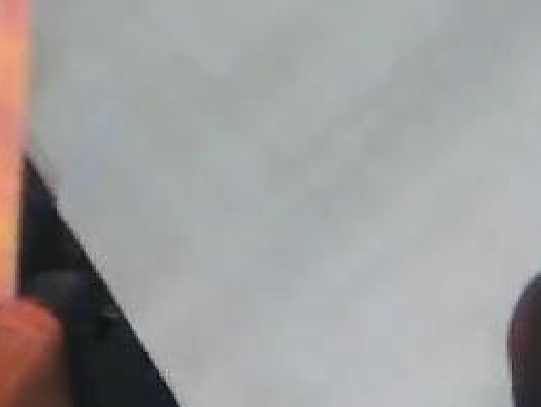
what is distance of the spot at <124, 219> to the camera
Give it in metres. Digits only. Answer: 0.506
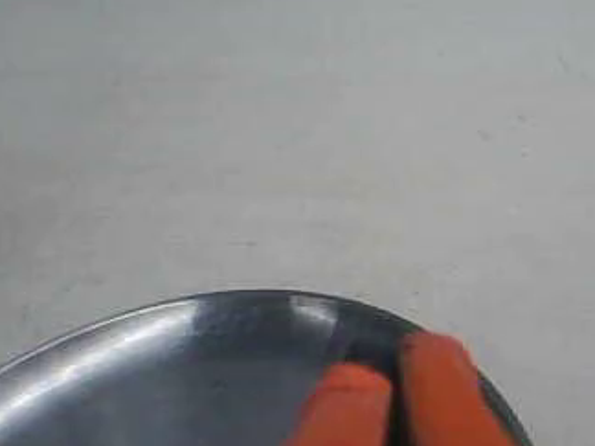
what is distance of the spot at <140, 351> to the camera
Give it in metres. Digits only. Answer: 0.398
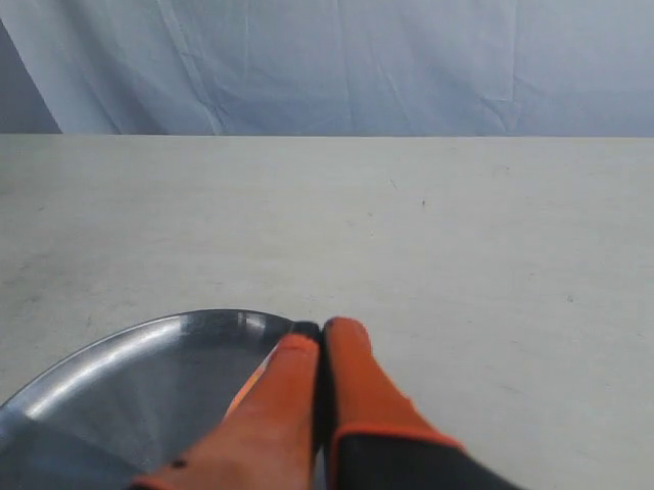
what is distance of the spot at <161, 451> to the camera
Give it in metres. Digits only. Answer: 0.310
